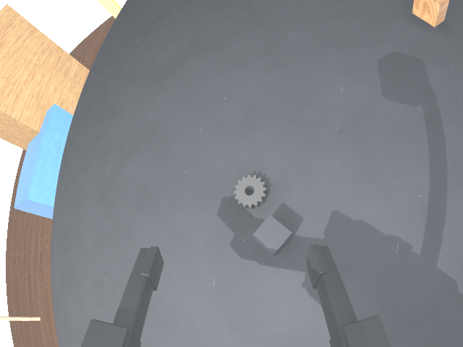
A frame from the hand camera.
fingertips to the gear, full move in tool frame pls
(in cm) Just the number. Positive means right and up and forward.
+1.3, +0.2, +8.6
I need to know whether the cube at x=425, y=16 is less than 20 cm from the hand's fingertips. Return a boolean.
false
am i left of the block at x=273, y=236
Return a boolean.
true
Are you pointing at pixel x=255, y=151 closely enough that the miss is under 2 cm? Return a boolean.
false
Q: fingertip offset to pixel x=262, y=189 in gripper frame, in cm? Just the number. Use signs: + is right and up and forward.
+2.7, +0.6, +7.8
